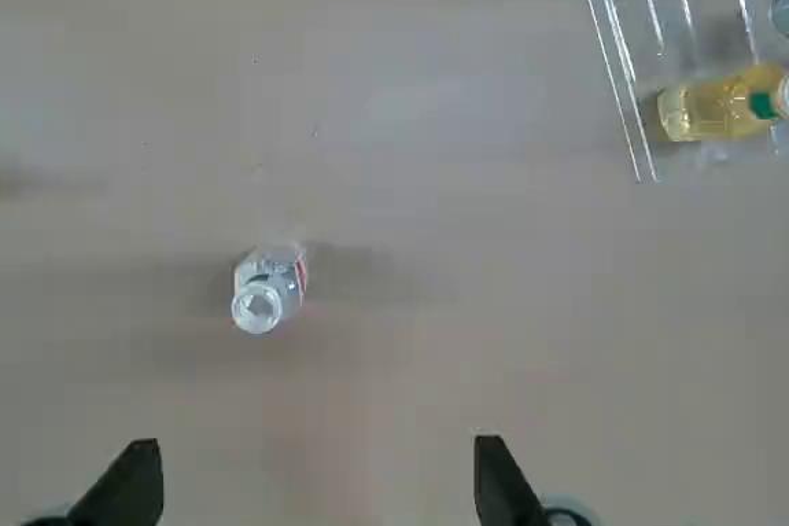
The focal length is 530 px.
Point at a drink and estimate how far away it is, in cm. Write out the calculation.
Pixel: (738, 106)
Edges: (719, 80), (735, 138)
Apparent size = sqrt((735 - 719)**2 + (138 - 80)**2) = 60 px
Actual size ~ 5.8 cm
Distance from the camera = focal length * actual size / apparent size = 530 * 5.8 / 60 = 51.2 cm
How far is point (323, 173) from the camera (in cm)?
61.0
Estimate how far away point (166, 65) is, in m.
0.591
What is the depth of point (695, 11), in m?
0.577
